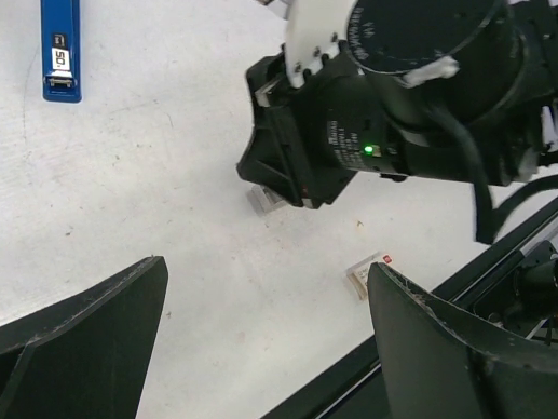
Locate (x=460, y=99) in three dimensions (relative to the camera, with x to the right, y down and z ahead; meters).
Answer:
(0.068, -0.041, 0.158)

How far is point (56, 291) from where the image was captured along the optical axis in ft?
1.093

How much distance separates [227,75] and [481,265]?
1.271 feet

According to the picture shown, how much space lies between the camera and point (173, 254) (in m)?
0.381

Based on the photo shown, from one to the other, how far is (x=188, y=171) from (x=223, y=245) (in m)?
0.083

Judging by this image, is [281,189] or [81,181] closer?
[281,189]

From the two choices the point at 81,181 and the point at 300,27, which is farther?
the point at 81,181

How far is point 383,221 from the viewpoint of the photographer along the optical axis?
19.31 inches

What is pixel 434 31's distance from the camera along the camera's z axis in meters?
0.142

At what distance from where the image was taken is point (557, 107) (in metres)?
0.174

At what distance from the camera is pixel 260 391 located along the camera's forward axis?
1.193 ft

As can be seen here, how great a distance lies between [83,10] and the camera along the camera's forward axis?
44.6 centimetres

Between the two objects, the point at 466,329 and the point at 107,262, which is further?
the point at 107,262

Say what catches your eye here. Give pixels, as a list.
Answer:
- small open white tray (263, 197)

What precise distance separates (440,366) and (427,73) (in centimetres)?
10.1

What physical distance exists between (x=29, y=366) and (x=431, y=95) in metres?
0.146

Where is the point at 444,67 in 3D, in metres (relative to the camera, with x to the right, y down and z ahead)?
(0.055, -0.047, 0.141)

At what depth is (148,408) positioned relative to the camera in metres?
0.326
